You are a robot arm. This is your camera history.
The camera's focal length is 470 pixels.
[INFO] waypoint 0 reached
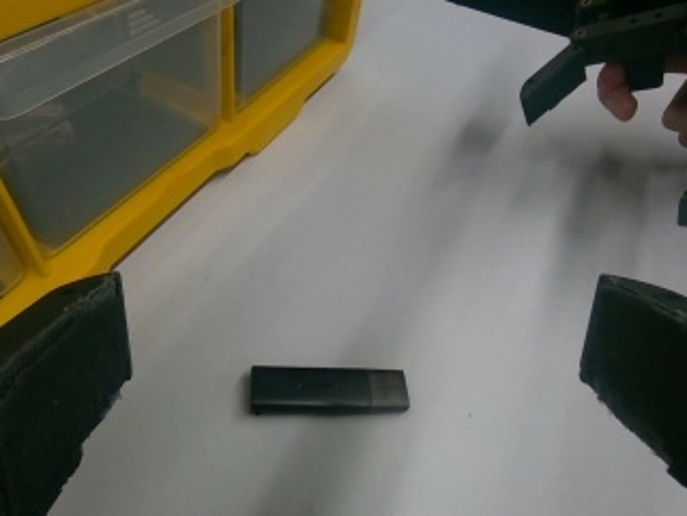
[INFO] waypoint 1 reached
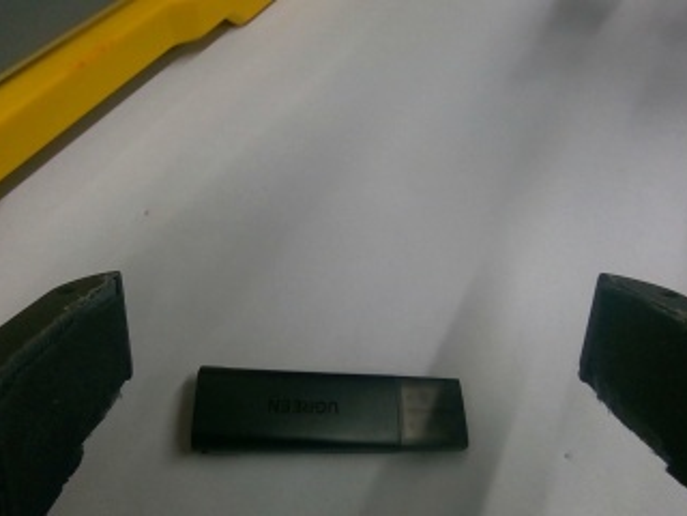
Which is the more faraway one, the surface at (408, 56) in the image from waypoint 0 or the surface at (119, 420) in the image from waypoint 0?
The surface at (408, 56) in the image from waypoint 0
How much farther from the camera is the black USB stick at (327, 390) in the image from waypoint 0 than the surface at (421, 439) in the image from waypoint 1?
7.3 cm
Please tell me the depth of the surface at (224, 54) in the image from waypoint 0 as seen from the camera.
21.3 cm
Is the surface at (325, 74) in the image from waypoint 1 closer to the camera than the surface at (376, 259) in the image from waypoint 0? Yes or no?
Yes
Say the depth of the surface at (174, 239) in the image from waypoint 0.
22.2 cm
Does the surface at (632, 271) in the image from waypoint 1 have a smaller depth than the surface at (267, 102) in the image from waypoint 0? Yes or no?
Yes
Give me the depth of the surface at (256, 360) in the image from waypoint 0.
19.1 cm
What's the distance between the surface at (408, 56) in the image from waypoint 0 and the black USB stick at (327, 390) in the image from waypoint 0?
29.3 cm
